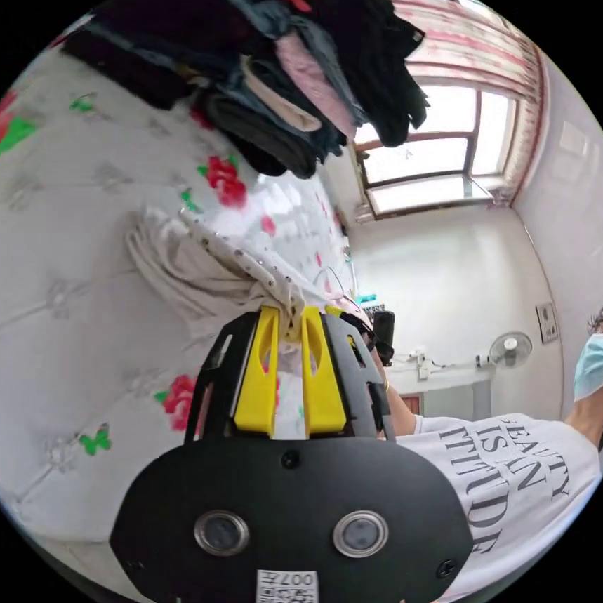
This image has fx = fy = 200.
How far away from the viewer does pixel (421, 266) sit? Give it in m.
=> Pixel (421, 266) sits about 2.207 metres away.
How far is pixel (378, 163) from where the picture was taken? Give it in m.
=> 2.015 metres, roughly.
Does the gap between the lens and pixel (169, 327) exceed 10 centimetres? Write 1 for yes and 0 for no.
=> 1
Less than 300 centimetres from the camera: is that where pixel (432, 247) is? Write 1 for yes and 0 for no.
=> 1
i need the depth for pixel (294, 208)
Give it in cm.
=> It's roughly 82.7 centimetres from the lens.
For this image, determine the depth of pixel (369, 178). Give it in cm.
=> The depth is 222.1 centimetres.
